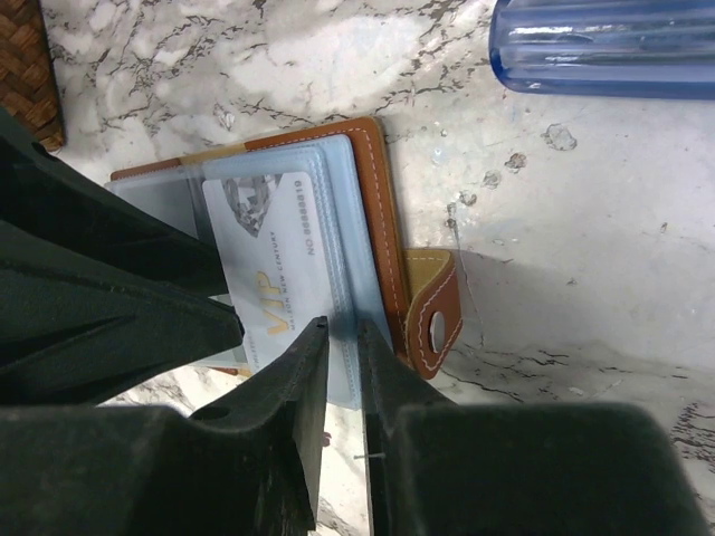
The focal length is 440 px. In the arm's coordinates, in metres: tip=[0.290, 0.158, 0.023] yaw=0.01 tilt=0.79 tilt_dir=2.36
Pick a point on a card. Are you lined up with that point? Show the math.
Card: pixel (275, 268)
Where the gripper would land if lowered vertically: (344, 328)
Gap right in the picture ≈ -0.030 m
Gap up in the picture ≈ 0.016 m
Picture right, in the arm's axes = (cos(yaw), sin(yaw)) = (cos(0.01), sin(0.01)) = (1.000, 0.010)
Picture up, in the arm's axes = (-sin(yaw), cos(yaw)) = (-0.010, 1.000)
Move = gap right * picture right + gap up * picture up = -0.030 * (1.000, 0.010) + 0.016 * (-0.010, 1.000) = (-0.030, 0.016) m
New position = tip + move = (0.290, 0.158) + (-0.030, 0.016) = (0.260, 0.174) m
Distance to move = sqrt((-0.030)^2 + 0.016^2) = 0.034 m
Lined up (within 0.02 m)? 0.034 >= 0.02, so no
